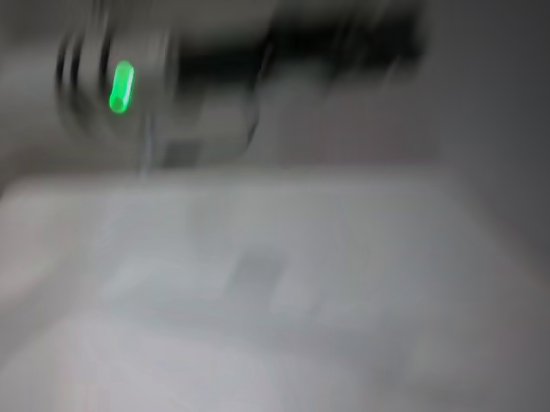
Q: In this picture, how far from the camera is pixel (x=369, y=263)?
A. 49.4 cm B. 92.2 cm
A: A
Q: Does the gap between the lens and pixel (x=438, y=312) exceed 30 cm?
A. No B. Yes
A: B
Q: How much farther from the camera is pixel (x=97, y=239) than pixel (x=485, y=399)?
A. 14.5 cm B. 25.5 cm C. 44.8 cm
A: A
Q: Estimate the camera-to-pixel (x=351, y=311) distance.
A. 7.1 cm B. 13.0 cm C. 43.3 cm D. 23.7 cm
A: C
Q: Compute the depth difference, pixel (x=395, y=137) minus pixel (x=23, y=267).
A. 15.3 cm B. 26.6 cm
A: B
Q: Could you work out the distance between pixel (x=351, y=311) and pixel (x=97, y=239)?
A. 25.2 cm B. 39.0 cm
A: A
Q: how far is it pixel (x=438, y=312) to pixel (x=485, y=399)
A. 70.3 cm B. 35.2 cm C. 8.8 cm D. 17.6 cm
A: C
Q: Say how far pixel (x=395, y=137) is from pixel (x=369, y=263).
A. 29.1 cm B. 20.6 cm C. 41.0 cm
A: A
